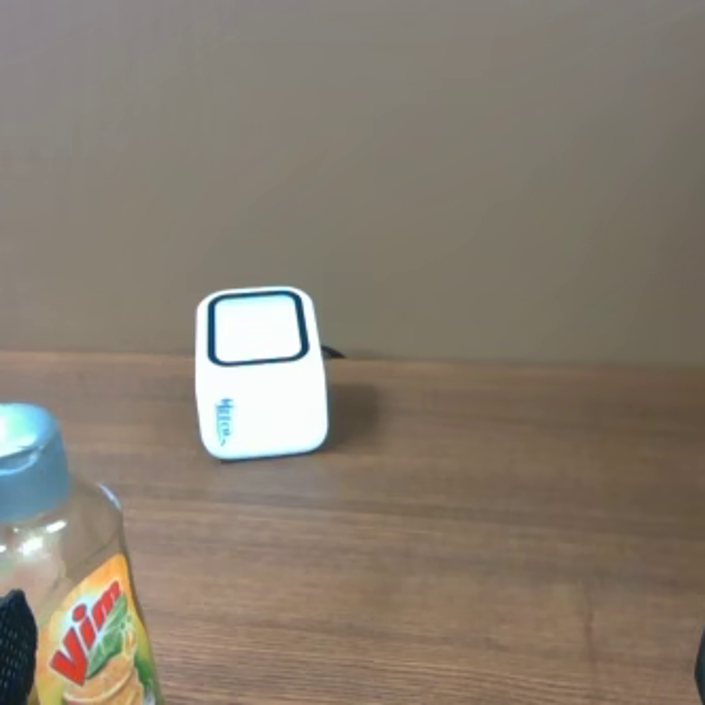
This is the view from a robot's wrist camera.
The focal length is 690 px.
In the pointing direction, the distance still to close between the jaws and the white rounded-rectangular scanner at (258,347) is 39 centimeters.
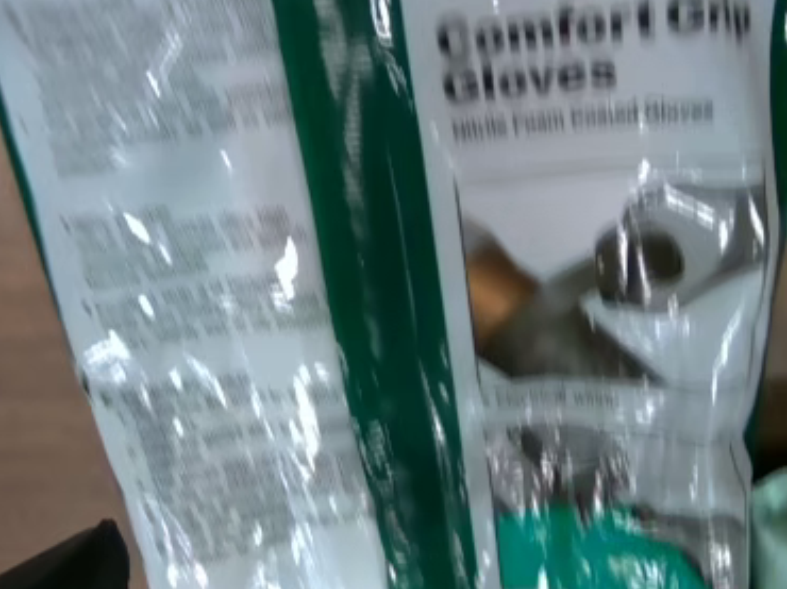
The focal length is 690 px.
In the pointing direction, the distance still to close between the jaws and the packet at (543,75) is 4 centimeters.
